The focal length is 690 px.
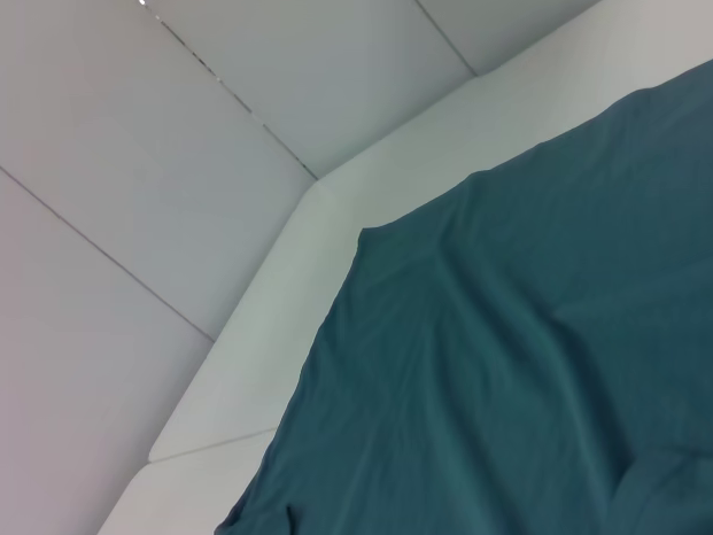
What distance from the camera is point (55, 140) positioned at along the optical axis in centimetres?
102.0

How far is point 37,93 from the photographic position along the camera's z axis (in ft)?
3.34

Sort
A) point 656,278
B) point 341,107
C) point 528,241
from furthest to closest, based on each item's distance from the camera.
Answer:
point 341,107, point 528,241, point 656,278

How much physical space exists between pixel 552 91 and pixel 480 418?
464 mm

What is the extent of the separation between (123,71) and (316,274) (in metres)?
0.47

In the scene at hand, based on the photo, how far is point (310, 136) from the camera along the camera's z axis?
1256 mm

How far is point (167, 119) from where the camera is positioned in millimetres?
1149

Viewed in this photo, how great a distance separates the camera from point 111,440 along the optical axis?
3.194ft

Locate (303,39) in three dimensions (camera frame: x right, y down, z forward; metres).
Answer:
(-0.083, -0.361, 1.107)

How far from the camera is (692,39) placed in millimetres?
636

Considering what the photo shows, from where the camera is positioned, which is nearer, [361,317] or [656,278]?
[656,278]

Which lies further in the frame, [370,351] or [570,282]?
[370,351]

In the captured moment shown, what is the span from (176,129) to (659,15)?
29.45 inches

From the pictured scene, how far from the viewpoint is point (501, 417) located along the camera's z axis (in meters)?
0.46

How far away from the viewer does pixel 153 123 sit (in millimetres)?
1132

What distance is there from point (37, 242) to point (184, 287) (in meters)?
0.23

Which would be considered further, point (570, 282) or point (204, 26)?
point (204, 26)

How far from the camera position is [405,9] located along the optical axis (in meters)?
1.02

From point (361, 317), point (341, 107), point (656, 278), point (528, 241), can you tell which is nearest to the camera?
point (656, 278)

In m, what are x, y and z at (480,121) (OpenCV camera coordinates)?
(0.162, -0.191, 0.910)

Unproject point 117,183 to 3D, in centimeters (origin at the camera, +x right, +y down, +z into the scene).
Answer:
(-36.4, -12.9, 106.9)

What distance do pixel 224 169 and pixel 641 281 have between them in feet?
2.87

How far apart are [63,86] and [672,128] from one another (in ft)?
2.81
